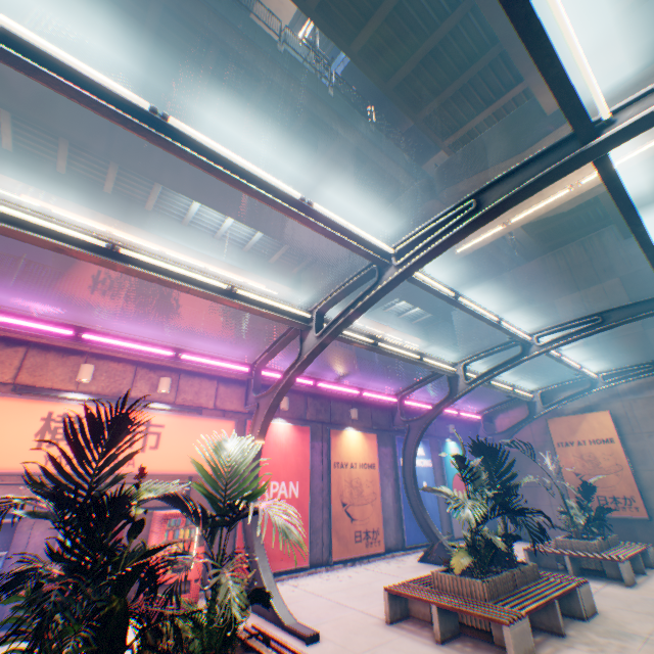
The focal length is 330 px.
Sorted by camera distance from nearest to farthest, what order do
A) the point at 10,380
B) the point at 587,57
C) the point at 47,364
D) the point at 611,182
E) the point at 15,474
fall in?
the point at 611,182 < the point at 15,474 < the point at 10,380 < the point at 47,364 < the point at 587,57

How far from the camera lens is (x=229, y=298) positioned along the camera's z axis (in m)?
7.37

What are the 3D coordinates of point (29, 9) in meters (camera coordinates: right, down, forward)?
(-8.92, -9.51, 9.80)

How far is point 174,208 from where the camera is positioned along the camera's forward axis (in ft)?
55.4

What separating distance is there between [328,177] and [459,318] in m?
13.9

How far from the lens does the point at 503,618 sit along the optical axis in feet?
17.3

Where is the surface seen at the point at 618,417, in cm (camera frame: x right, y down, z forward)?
(1370, 425, 1536)

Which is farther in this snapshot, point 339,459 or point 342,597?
point 339,459

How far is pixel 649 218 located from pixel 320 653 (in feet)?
70.1

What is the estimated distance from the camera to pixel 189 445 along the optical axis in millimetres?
9367

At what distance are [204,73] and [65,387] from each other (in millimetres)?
10862

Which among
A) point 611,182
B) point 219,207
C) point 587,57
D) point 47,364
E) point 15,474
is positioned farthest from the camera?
point 219,207

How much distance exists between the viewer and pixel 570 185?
39.4 ft

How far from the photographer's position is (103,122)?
36.7 ft

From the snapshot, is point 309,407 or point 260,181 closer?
point 260,181

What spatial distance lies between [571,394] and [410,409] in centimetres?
768

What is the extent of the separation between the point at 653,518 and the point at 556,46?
59.3 feet

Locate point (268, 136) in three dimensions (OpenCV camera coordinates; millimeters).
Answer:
(-2417, -7841, 13453)

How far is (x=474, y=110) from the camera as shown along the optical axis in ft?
41.5

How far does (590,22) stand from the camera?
8906 mm

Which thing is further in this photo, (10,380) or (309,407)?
(309,407)

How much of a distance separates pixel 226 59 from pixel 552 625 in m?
17.4

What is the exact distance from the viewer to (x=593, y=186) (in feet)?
39.6
